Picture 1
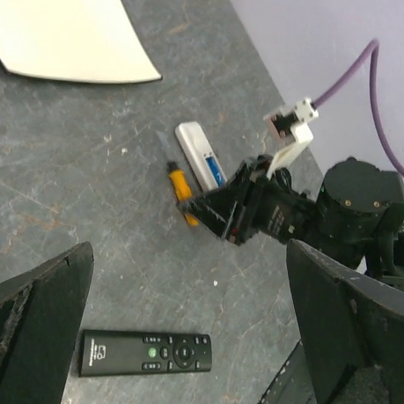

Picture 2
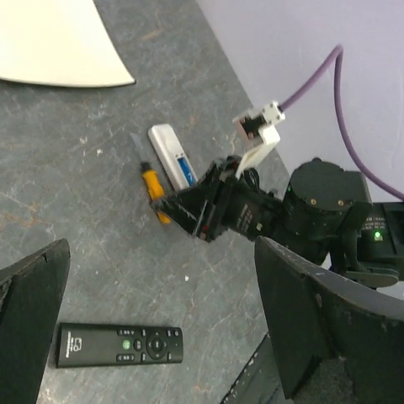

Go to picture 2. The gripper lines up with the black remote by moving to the left.
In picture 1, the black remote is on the left.
